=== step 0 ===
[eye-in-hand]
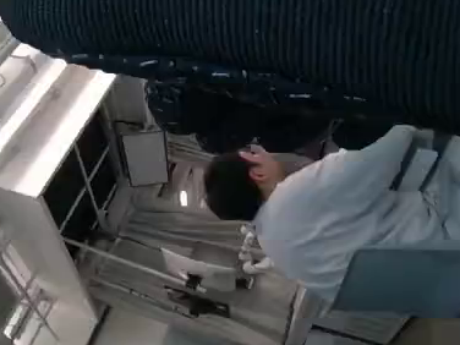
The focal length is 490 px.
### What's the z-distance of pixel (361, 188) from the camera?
I'd say 1.2 meters.

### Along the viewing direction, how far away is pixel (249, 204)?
Approximately 1.4 meters.

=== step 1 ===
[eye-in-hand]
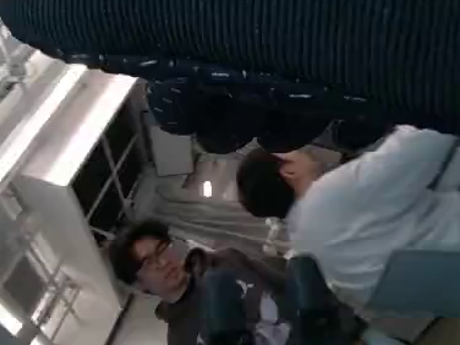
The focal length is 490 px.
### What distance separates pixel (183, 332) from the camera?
Estimated at 1.2 meters.

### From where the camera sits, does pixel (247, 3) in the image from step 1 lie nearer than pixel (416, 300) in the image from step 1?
yes

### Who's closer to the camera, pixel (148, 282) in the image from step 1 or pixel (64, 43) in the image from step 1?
Pixel (64, 43) in the image from step 1 is closer.

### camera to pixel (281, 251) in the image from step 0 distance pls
It's roughly 1.3 meters from the lens.

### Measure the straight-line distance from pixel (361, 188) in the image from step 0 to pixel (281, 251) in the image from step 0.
Roughly 0.3 meters.

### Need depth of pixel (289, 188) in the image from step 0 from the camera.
Maybe 1.3 meters.

